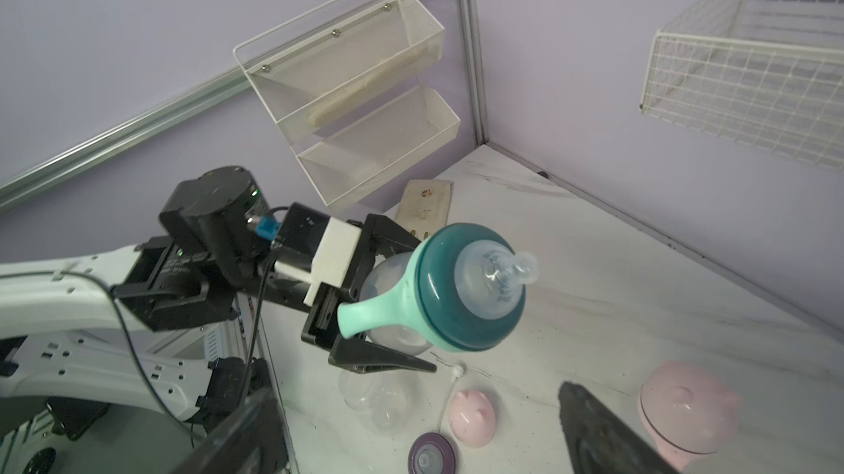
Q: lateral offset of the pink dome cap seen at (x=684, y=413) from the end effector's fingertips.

right by 23.5 centimeters

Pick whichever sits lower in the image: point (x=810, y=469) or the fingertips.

point (x=810, y=469)

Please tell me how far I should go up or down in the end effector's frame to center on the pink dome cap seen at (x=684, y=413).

down by 17.3 centimeters

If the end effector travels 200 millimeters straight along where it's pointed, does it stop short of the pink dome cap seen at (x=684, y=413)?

nope

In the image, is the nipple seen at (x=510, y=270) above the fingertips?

yep

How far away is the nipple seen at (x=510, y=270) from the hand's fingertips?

approx. 8.2 centimeters

